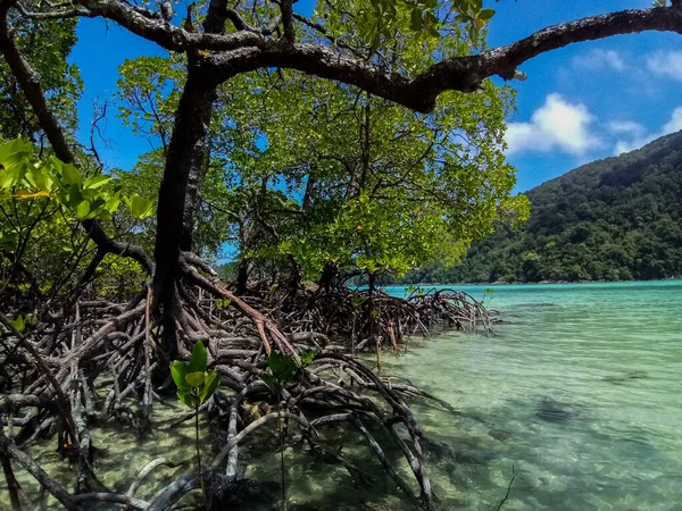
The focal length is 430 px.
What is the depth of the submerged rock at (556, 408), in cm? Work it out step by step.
Endpoints: (538, 402), (570, 418)
Real size ≈ 29.5 cm
Size in pixels = sqrt((570 - 538)^2 + (418 - 402)^2) = 36 px
Depth = focal length * real size / size in pixels = 430 * 29.5 / 36 = 352.4 cm
